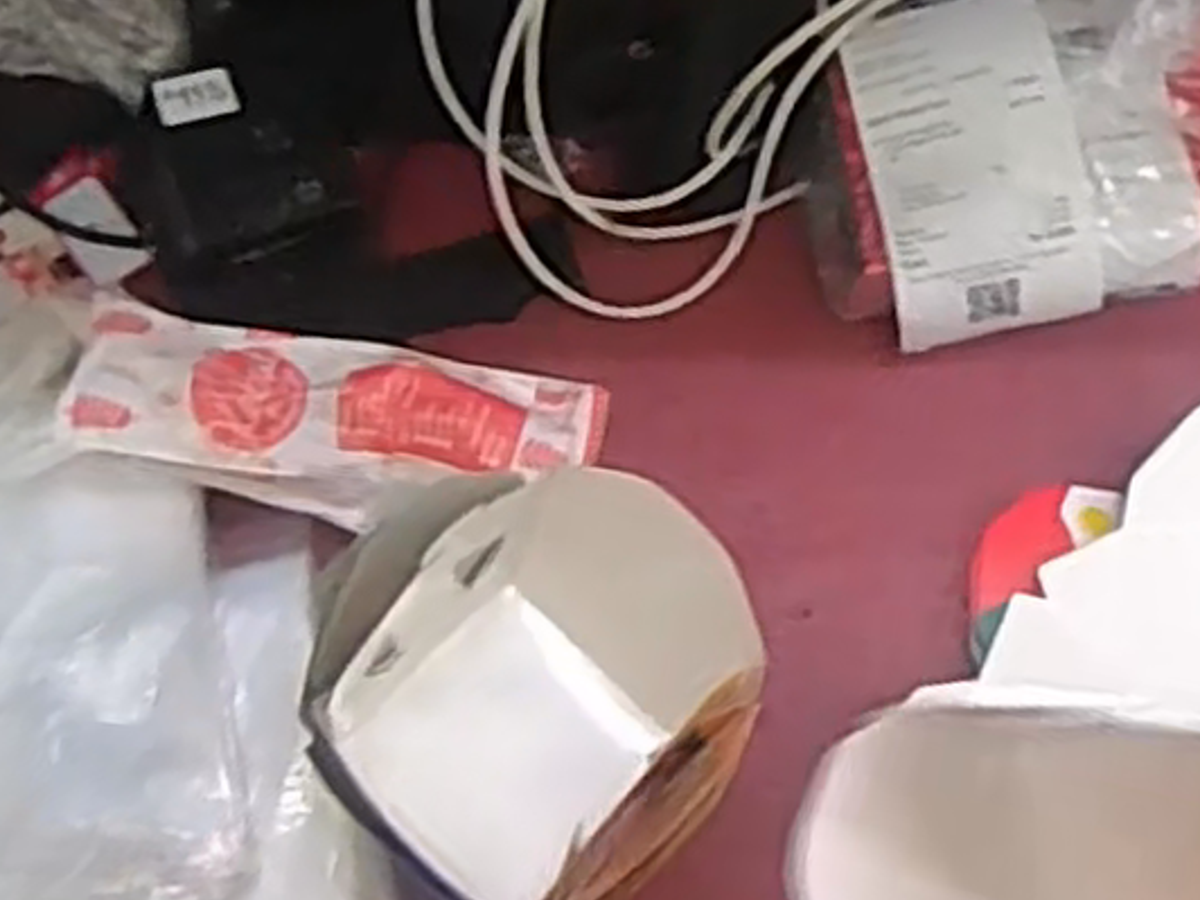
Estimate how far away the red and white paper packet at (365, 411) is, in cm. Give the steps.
Edge pixels: (74, 364), (593, 461)
Actual size ≈ 20.6 cm
Size in pixels = √((593 − 74)² + (461 − 364)²) = 528 px
Focal length ≈ 1610 px
Depth = focal length × actual size ÷ size in pixels = 1610 × 20.6 ÷ 528 = 62.8 cm
